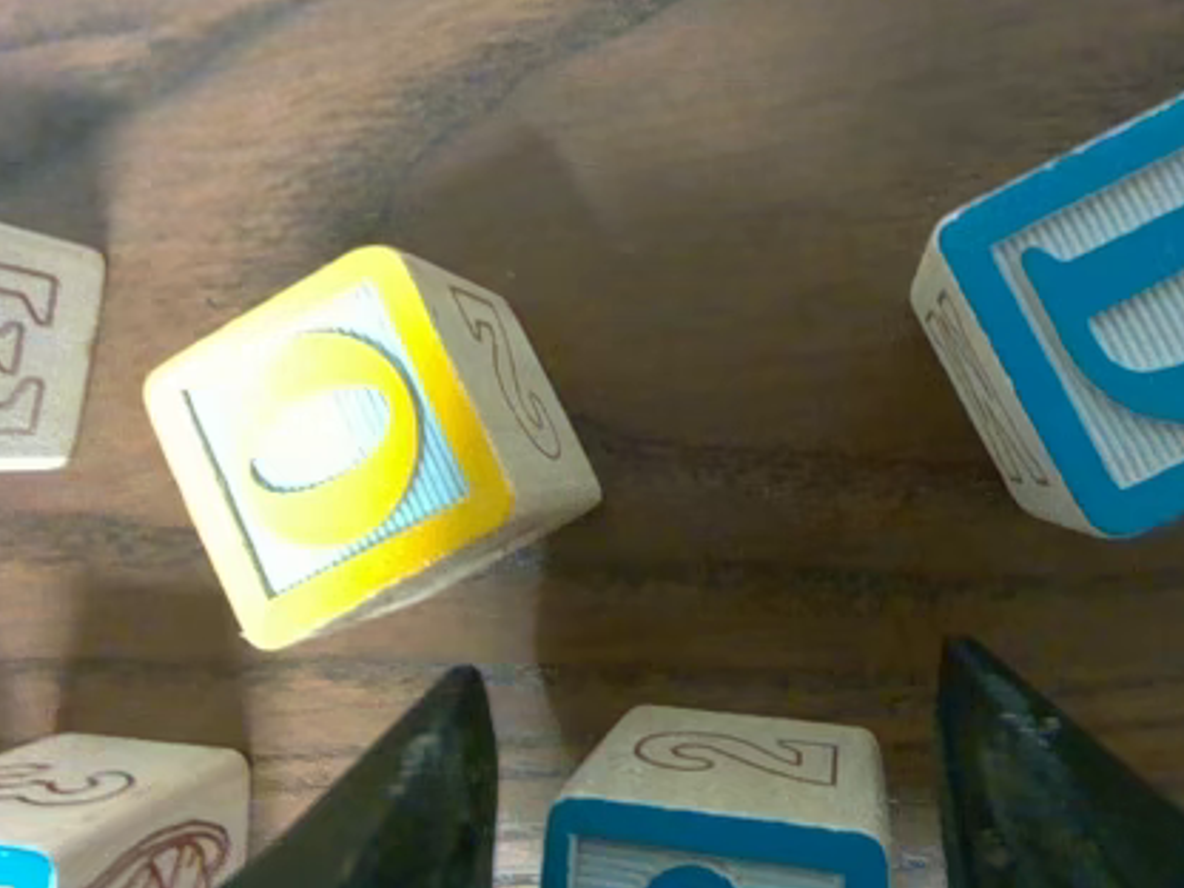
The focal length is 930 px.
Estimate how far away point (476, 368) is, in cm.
9.0
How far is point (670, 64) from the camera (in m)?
0.12
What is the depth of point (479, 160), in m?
0.12
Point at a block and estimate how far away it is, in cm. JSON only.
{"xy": [1162, 303], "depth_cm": 7.4}
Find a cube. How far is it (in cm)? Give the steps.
Location: (718, 812)
Edge pixels: (553, 809), (883, 809)
Span in the image = 883 - 553 = 330 px
Physical span ~ 2.9 cm
Depth = focal length * physical span / span in the image = 930 * 2.9 / 330 = 8.2 cm
